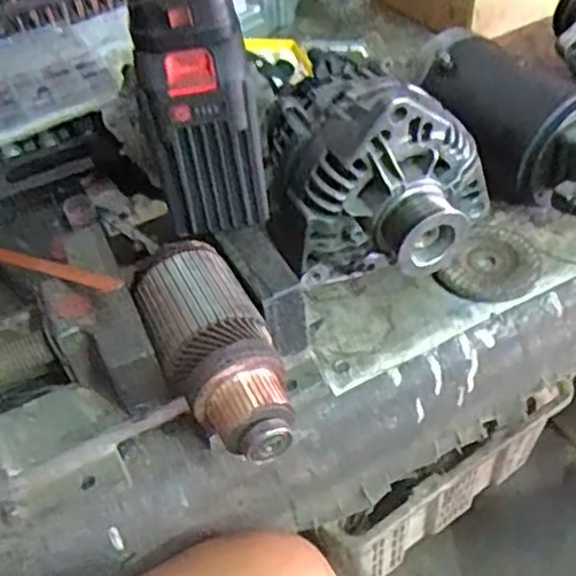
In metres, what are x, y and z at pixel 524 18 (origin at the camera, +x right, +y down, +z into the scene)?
(0.306, -0.347, 0.897)

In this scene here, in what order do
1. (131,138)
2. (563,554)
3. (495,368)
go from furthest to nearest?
(563,554)
(131,138)
(495,368)

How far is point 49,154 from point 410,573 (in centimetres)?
71.8

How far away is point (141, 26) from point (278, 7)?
0.585 meters

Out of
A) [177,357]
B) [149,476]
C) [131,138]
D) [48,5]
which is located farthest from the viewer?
[48,5]

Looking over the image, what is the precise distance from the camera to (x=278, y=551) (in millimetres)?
478

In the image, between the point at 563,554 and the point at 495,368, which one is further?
the point at 563,554

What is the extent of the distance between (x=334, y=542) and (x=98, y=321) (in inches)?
15.96

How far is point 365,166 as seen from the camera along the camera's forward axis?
521mm

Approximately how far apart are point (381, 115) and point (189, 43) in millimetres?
143

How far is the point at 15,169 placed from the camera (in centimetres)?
70.6

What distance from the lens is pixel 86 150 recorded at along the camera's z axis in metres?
0.721

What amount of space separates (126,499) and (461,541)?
0.669m

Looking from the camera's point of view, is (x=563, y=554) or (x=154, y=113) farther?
(x=563, y=554)

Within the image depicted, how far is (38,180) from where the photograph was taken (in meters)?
0.699

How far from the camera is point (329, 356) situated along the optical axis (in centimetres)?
56.7

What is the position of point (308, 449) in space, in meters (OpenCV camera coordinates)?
(0.015, 0.122, 0.540)

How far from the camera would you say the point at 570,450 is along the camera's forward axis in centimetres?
107.2

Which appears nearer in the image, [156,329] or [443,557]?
[156,329]

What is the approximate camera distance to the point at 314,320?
59.3 cm

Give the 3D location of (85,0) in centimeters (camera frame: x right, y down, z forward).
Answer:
(-25.1, -35.6, 87.1)

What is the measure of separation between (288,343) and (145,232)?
22.7 cm

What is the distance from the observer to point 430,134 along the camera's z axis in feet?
1.730
